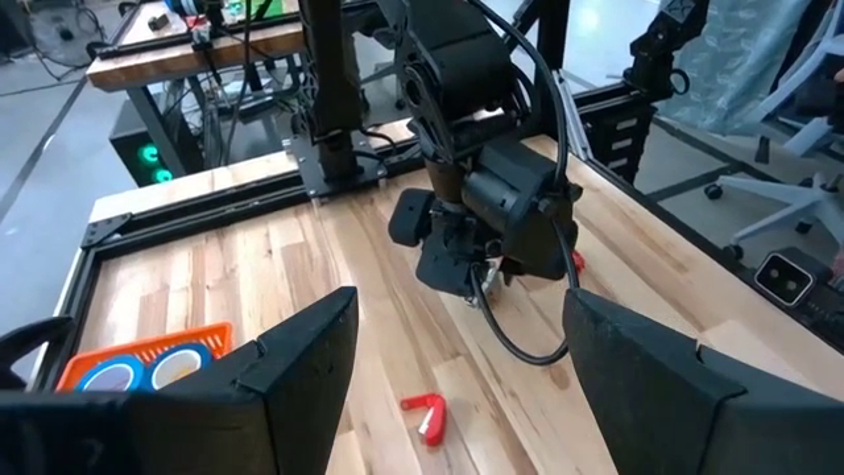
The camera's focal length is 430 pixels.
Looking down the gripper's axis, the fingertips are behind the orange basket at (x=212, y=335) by 10.6 inches.
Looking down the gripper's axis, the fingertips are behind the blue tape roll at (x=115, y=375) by 9.1 inches.
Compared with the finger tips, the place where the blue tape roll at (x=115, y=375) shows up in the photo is lower.
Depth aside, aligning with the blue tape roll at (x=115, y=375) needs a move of 11.8 inches to the left and 7.8 inches down.
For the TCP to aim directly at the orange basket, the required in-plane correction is 8.7 inches to the left and 7.0 inches down.
